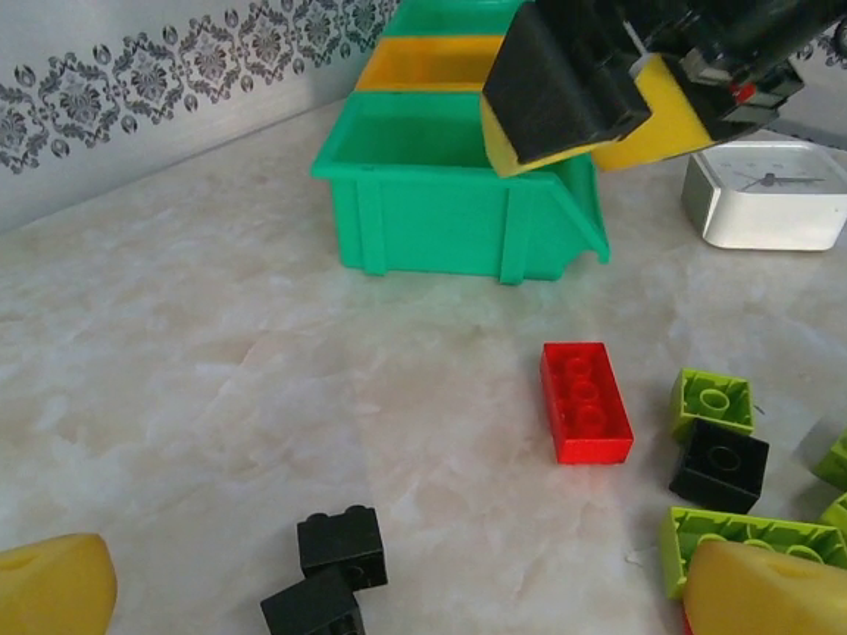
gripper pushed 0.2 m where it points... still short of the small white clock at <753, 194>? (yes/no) yes
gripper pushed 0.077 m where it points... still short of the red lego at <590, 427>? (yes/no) yes
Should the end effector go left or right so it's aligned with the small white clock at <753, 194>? right
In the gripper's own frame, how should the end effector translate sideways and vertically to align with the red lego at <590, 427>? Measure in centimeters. right: 9.0 cm; down: 7.6 cm
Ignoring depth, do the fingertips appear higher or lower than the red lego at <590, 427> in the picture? lower
